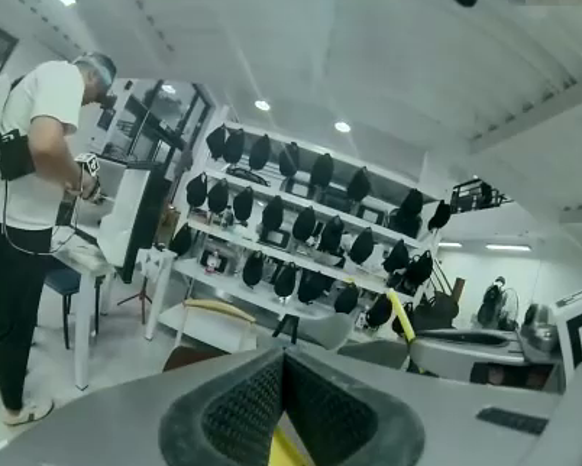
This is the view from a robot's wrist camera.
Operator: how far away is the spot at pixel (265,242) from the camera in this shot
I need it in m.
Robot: 1.72
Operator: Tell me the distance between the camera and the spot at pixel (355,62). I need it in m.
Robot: 1.72
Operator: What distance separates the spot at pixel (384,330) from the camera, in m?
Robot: 1.65
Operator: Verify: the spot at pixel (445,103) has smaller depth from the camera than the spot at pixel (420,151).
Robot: yes
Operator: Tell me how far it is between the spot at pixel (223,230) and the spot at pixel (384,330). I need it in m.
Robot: 1.53
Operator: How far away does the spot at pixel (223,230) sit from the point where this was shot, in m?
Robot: 1.58
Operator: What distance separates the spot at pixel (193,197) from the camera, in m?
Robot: 1.50
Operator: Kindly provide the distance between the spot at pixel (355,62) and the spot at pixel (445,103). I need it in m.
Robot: 0.95
